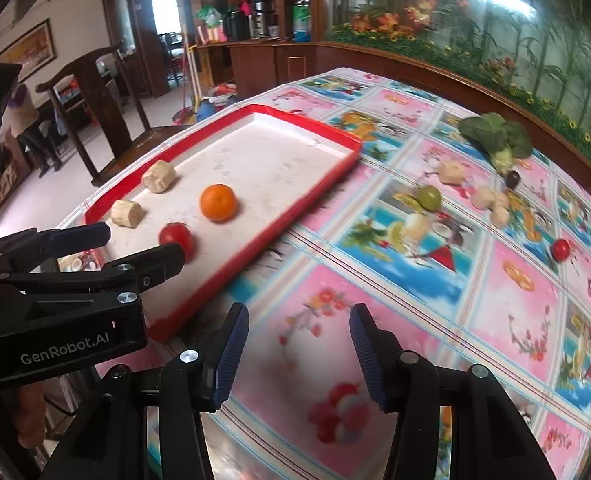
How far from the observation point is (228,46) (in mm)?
1255

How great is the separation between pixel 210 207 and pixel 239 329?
0.473 feet

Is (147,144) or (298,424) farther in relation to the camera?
(147,144)

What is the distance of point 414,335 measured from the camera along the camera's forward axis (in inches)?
6.55

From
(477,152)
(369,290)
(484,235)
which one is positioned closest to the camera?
(369,290)

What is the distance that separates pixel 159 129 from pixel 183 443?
123.2cm

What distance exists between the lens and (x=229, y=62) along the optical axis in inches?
67.02

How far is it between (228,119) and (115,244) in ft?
0.768

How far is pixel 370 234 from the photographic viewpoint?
8.91 inches

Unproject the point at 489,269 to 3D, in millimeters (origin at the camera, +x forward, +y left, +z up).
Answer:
(195, -195, -29)

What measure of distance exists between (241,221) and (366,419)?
0.199 m

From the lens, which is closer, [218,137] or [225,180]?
[225,180]

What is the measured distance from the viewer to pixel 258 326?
176mm

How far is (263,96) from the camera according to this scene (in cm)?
41.8

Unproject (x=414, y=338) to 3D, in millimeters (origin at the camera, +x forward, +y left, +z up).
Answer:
(165, -91, -75)

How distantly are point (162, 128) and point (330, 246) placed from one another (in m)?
1.105

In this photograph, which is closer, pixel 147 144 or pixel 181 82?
pixel 147 144

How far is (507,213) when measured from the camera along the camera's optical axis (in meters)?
0.216

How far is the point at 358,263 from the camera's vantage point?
0.208m

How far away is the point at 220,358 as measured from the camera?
0.077m

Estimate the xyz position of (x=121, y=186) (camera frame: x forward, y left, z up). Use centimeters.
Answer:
(25.1, 21.6, 6.7)

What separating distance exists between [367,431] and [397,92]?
576 mm

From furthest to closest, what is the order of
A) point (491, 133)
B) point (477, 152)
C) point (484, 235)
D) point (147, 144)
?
point (147, 144), point (477, 152), point (491, 133), point (484, 235)
